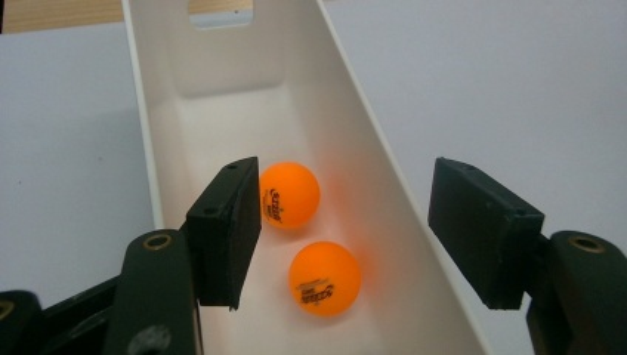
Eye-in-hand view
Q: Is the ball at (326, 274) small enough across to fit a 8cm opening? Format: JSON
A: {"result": true}
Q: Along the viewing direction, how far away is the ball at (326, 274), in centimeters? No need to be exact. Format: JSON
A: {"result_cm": 17}
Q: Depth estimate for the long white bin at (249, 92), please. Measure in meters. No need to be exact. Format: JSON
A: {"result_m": 0.25}
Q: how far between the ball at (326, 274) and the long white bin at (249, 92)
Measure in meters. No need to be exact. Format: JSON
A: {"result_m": 0.16}
